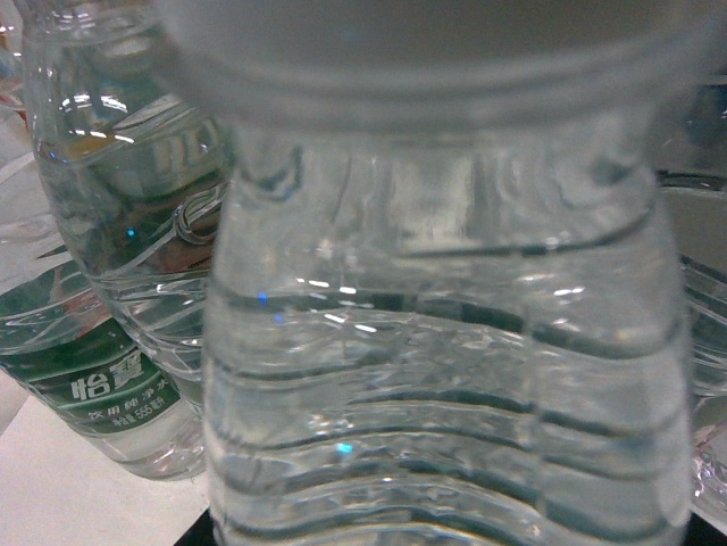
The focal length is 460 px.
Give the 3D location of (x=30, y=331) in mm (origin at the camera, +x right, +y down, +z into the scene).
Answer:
(-101, 13, 133)

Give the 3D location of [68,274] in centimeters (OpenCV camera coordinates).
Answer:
(-8.5, -0.3, 12.7)

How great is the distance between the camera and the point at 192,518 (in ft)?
0.69

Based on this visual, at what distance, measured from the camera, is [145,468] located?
210 millimetres

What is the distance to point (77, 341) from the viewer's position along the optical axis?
0.14 meters

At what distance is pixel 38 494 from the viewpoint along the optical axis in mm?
229

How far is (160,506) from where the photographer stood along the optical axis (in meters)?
0.22

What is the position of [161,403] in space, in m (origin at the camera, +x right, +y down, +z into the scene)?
(-0.082, 0.046, 0.176)

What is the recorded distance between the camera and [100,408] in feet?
0.53

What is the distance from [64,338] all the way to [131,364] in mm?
25

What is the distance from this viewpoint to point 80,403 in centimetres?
15.8

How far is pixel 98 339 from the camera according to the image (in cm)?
14.4

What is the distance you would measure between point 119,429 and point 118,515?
7.3 centimetres

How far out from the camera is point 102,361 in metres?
0.15

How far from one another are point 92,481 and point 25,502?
0.105 feet

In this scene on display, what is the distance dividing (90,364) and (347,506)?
0.356 feet
